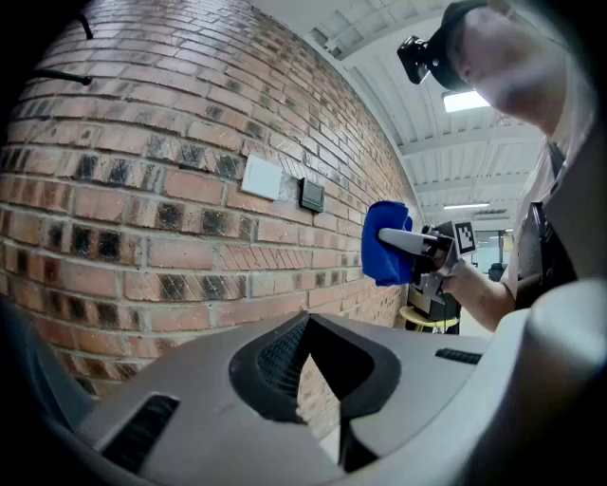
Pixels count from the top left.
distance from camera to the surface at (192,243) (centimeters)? around 21.5 centimeters
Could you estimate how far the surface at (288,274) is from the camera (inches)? around 14.2 inches
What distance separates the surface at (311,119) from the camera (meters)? around 0.420 meters
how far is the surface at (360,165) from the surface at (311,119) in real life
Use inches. around 14.0 inches
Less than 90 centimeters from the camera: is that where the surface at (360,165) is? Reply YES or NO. YES
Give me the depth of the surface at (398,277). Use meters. around 0.199 meters
